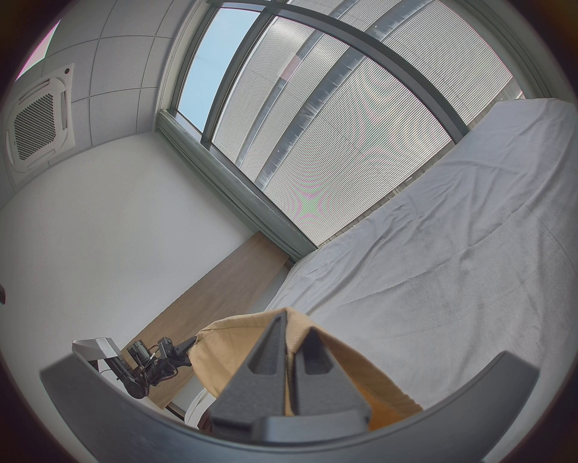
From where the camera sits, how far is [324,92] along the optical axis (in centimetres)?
82.4

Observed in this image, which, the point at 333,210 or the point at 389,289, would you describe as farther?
the point at 333,210

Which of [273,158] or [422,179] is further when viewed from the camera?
[273,158]

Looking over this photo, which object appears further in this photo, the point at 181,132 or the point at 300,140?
the point at 181,132

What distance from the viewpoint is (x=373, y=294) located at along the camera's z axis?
397mm

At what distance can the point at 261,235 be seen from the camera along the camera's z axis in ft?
4.876

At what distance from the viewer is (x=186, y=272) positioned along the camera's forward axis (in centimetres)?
98.1

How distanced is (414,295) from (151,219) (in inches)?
62.97

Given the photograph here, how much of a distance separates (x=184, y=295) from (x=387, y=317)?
3.586ft

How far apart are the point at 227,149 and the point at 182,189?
0.607 metres

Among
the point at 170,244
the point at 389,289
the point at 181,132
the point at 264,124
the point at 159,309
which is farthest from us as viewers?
the point at 181,132

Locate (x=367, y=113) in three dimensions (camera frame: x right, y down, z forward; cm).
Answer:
(50.1, -75.1, 78.1)

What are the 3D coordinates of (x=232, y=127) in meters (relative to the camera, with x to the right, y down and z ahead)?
(-0.534, -0.998, 1.278)

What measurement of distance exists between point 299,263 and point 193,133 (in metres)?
1.840

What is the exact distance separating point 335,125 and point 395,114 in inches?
15.90

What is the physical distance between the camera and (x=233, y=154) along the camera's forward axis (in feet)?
4.681

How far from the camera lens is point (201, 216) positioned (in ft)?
4.304

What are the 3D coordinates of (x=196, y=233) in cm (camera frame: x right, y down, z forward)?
(-77.4, 1.7, 119.1)

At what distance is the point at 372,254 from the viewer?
22.07 inches

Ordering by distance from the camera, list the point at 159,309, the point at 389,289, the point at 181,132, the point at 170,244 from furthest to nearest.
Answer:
the point at 181,132 → the point at 170,244 → the point at 159,309 → the point at 389,289

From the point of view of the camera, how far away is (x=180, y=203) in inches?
48.98

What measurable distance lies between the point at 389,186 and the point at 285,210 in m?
0.878

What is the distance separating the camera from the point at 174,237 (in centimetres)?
106.2
